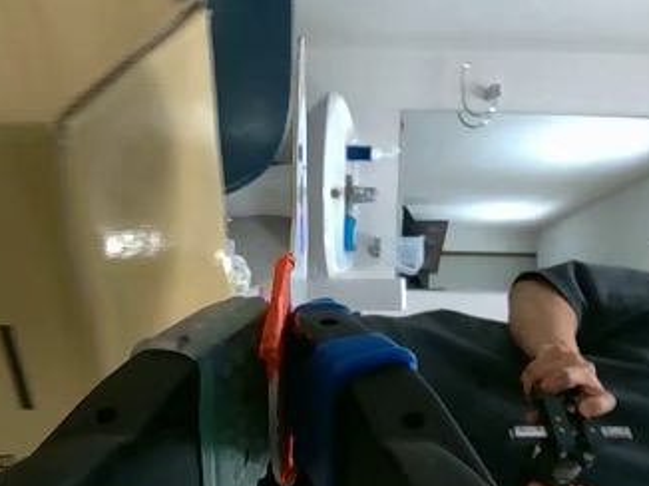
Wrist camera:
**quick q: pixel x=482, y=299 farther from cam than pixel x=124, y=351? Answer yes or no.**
Yes.

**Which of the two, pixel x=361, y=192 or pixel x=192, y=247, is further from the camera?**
Pixel x=361, y=192 is farther.

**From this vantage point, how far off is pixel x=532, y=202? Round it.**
Looks like 10 feet.

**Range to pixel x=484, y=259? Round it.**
10 feet, roughly.

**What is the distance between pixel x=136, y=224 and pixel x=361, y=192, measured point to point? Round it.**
Straight line: 8 feet.

